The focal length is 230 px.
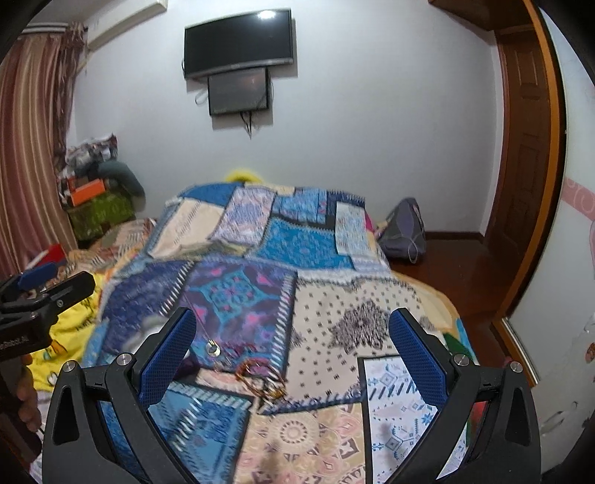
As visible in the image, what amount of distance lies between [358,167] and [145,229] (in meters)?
1.37

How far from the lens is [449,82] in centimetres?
104.7

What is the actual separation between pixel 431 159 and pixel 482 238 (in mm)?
943

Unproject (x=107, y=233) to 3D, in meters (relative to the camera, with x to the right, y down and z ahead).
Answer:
(-1.082, -0.076, 1.043)

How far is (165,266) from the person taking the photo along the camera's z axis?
426 millimetres

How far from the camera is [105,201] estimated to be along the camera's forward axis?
4.179 feet

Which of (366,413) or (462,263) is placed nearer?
(366,413)

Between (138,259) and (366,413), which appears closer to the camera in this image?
(366,413)

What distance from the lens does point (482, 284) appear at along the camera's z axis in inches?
46.91

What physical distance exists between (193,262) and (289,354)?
0.27 m

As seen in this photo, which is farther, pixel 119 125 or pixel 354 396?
pixel 119 125

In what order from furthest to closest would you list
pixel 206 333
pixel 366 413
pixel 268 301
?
1. pixel 268 301
2. pixel 206 333
3. pixel 366 413

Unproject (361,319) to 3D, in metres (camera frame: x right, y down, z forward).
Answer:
(0.101, 0.104, 0.304)

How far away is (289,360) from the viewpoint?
29.0 cm

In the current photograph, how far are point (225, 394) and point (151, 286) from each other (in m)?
0.26

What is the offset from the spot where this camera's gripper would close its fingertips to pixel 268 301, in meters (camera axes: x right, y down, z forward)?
(-0.036, 0.052, 0.234)

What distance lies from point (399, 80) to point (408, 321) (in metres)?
1.68

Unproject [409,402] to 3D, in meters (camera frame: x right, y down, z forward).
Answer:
(0.124, 0.161, 0.174)

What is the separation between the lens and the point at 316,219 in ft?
2.58

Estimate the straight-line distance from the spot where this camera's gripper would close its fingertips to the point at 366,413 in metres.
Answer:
0.16

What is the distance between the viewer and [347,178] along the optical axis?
4.956 feet

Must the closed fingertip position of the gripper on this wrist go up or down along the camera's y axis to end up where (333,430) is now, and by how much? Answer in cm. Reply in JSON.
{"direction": "down", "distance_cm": 14.7}

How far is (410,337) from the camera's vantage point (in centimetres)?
8.9

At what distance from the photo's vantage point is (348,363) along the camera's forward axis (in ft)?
0.78

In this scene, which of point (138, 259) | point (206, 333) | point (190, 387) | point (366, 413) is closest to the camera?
point (366, 413)

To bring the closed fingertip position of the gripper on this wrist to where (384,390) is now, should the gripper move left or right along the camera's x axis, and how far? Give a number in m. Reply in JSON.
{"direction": "right", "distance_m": 0.099}

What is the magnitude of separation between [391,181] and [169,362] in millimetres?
1697
